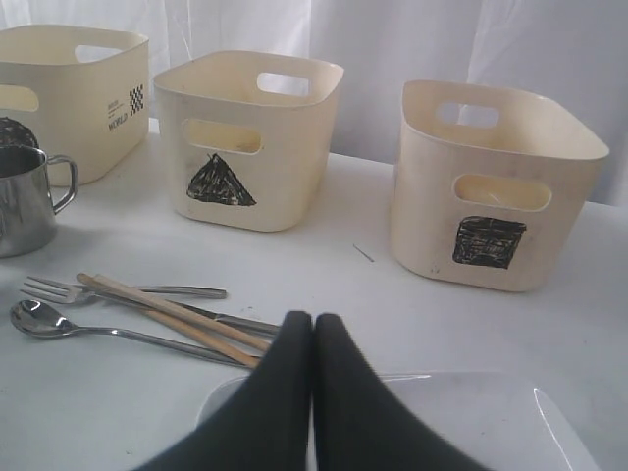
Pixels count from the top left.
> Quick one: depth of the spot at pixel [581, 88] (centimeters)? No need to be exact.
About 67 cm.
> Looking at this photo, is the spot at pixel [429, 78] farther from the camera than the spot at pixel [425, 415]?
Yes.
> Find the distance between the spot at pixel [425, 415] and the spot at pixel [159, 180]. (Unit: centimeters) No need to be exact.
About 44 cm.
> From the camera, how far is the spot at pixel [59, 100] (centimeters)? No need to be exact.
About 52 cm.
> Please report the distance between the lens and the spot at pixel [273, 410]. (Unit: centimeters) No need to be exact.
About 7 cm.
